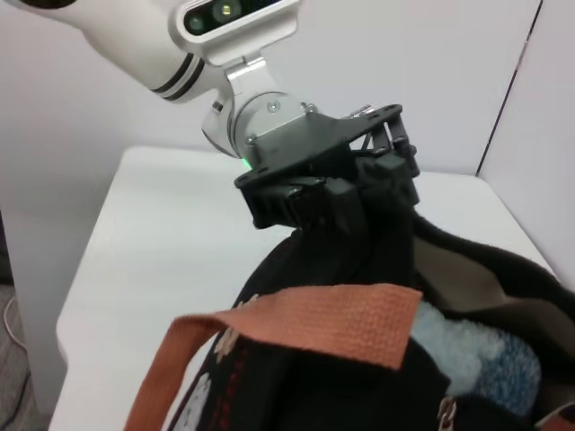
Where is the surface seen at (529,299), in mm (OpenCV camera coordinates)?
(92, 32, 215)

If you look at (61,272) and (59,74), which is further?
(61,272)

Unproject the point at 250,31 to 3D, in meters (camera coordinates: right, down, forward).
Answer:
(-0.027, -0.117, 0.346)

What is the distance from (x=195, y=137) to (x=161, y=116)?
0.200 feet

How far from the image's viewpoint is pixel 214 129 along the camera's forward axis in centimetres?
39.8

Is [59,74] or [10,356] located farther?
[10,356]

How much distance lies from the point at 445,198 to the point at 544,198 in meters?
0.137

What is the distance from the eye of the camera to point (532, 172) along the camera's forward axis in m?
0.788

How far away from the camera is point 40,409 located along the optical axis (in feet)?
4.202

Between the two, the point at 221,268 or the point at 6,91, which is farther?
the point at 6,91

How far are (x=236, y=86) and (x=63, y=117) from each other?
0.561 meters

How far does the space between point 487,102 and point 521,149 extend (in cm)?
9.8

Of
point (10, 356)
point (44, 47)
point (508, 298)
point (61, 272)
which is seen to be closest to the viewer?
point (508, 298)

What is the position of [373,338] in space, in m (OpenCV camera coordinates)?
(0.026, 0.039, 0.177)

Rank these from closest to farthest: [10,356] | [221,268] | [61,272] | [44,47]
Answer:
[221,268] → [44,47] → [61,272] → [10,356]

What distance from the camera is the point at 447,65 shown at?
82.8 centimetres

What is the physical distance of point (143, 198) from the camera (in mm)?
724

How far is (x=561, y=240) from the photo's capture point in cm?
71.9

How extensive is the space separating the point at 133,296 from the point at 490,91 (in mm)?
620

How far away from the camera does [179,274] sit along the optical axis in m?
0.609

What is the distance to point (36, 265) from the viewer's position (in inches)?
39.17

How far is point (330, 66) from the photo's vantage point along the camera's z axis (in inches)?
32.21

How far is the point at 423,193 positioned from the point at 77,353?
0.546 meters
